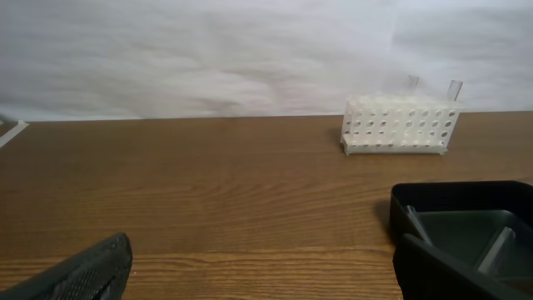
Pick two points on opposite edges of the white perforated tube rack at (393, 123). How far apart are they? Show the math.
Real size: about 18.6 cm
Edge pixels: (344, 118), (457, 117)
Size in pixels = sqrt((457 - 344)^2 + (118 - 117)^2) = 113 px
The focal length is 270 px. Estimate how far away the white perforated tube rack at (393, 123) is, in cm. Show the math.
Distance from the camera = focal length * real size / size in pixels = 270 * 18.6 / 113 = 44.4 cm
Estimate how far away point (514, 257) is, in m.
0.294
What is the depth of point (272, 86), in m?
0.605
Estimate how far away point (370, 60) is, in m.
0.580
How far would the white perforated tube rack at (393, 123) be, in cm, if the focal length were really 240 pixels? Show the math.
Distance from the camera = focal length * real size / size in pixels = 240 * 18.6 / 113 = 39.5 cm
